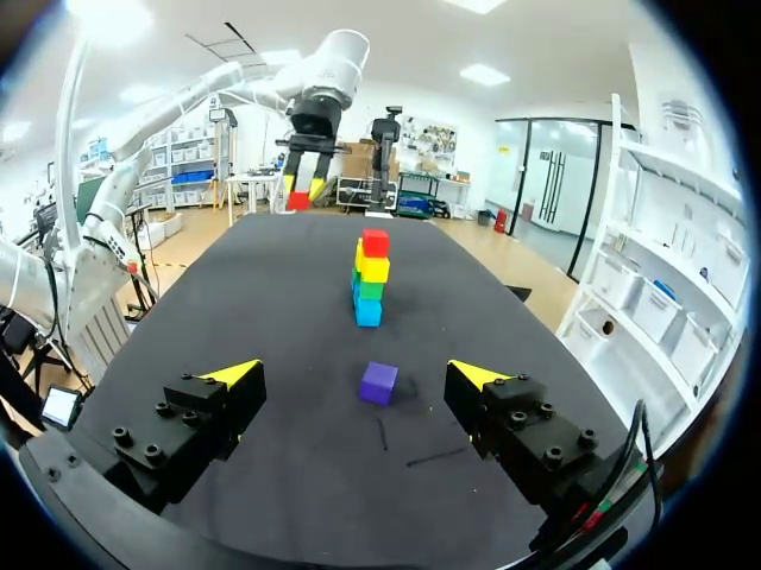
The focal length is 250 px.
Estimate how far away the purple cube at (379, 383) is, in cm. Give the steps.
Physical span ≈ 3.0 cm
Edge pixels: (361, 379), (393, 387)
Apparent span = √((393 − 361)² + (387 − 379)²) = 33 px
Depth = focal length × physical span / apparent span = 250 × 3.0 / 33 = 22.7 cm
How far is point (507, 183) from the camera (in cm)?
404.5
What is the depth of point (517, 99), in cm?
321.5
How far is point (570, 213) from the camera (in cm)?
271.9
